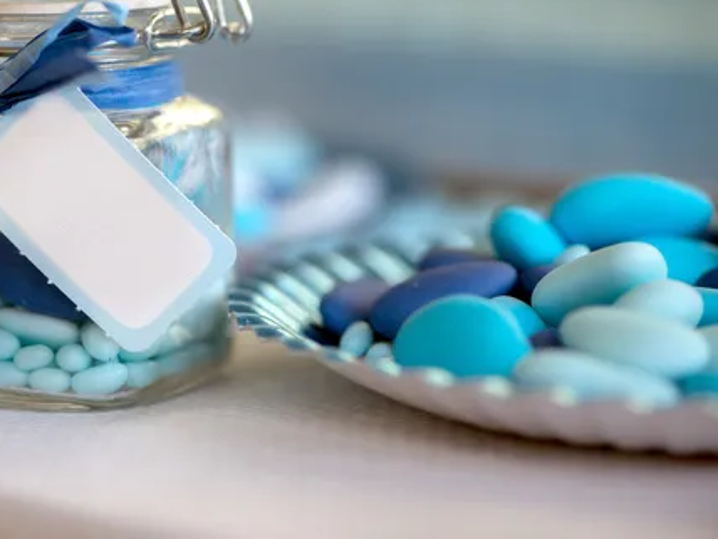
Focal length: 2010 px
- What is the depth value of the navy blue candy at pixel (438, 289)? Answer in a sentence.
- In this image, the depth of the navy blue candy at pixel (438, 289) is roughly 34.9 centimeters.
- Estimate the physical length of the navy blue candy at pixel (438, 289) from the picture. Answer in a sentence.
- Judging from the image, the navy blue candy at pixel (438, 289) is about 2.6 centimeters long.
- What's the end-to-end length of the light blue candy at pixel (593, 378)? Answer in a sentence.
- Measured end to end, the light blue candy at pixel (593, 378) is approximately 2.6 centimeters.
